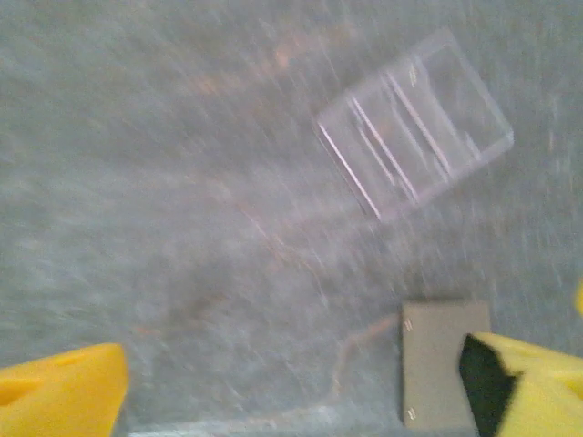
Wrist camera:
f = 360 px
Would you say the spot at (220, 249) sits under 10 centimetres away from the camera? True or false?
false
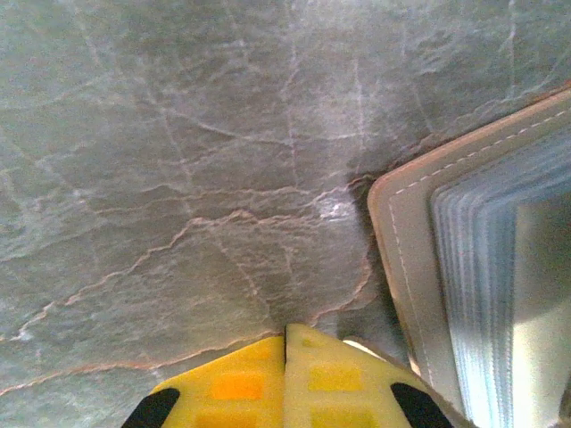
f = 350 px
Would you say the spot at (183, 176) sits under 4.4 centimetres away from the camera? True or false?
false
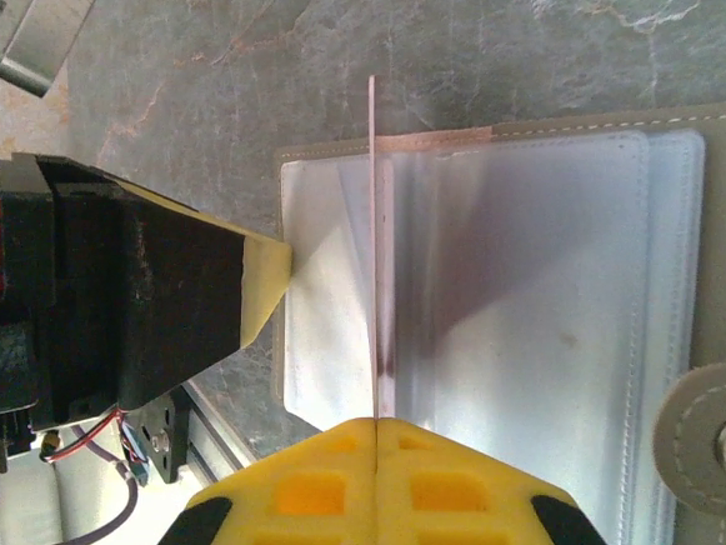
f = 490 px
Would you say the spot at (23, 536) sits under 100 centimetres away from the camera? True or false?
true
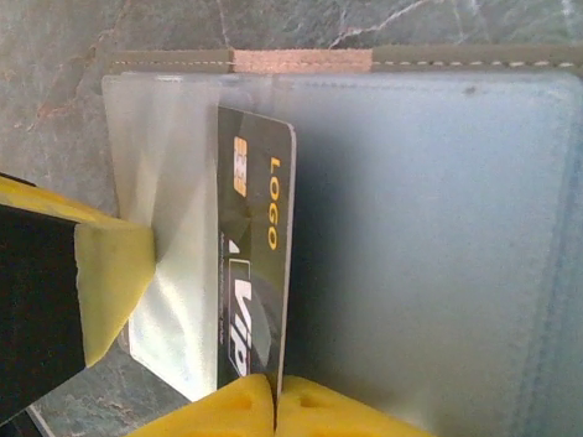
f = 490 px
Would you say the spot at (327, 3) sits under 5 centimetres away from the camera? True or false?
false
